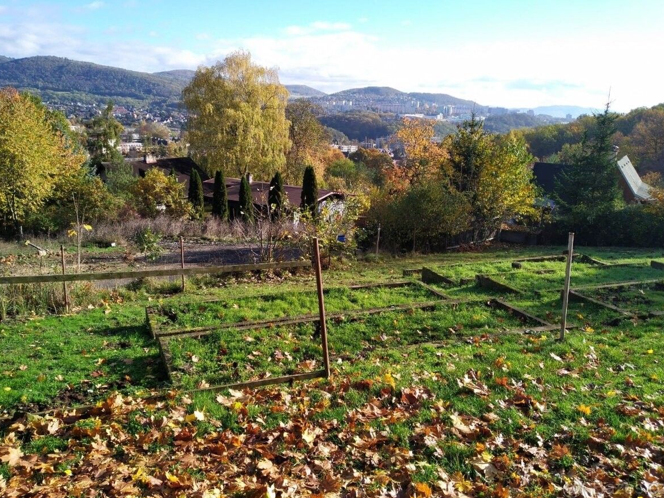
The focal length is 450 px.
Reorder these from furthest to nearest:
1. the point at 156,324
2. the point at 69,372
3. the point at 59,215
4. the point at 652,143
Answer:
the point at 652,143 → the point at 59,215 → the point at 156,324 → the point at 69,372

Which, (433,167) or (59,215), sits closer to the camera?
(59,215)

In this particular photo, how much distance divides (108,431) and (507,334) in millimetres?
6041

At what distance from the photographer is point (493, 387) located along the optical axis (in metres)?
5.32

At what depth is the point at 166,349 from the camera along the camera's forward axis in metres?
6.67

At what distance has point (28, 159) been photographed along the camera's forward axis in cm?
2549

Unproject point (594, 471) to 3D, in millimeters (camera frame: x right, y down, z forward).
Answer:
(2148, 1818, 3725)

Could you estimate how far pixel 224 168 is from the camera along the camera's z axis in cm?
3898

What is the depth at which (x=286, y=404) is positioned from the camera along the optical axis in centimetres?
501

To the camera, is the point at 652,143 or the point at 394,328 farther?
the point at 652,143

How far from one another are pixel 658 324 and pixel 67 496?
29.5 ft

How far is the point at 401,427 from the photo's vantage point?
4431 millimetres

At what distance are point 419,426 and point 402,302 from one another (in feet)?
17.1

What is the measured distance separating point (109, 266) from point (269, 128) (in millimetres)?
23818

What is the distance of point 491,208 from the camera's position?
2617cm

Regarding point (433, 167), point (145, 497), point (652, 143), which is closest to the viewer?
point (145, 497)

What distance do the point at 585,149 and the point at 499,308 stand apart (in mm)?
22862

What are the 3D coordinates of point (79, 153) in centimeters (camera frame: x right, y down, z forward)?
(-1951, -735, 3512)

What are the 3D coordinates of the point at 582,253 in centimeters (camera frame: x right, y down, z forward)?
(1086, 18, 1976)

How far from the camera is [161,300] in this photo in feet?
36.9

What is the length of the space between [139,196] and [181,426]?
2847 centimetres

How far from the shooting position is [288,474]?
3778mm

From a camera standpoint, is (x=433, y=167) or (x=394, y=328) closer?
(x=394, y=328)
